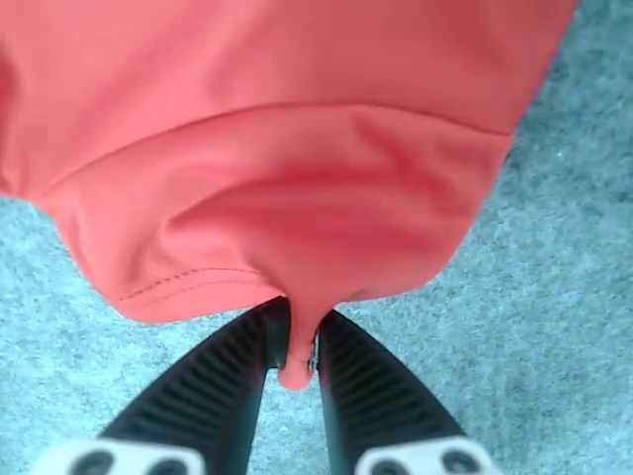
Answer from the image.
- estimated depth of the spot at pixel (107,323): 15.1 centimeters
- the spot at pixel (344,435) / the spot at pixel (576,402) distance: 12.7 centimeters
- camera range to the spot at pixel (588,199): 13.0 centimeters
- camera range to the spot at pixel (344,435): 8.4 centimeters
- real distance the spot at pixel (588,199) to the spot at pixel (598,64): 3.8 centimeters
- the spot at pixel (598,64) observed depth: 11.2 centimeters
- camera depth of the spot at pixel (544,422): 17.3 centimeters
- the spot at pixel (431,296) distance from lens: 14.6 centimeters
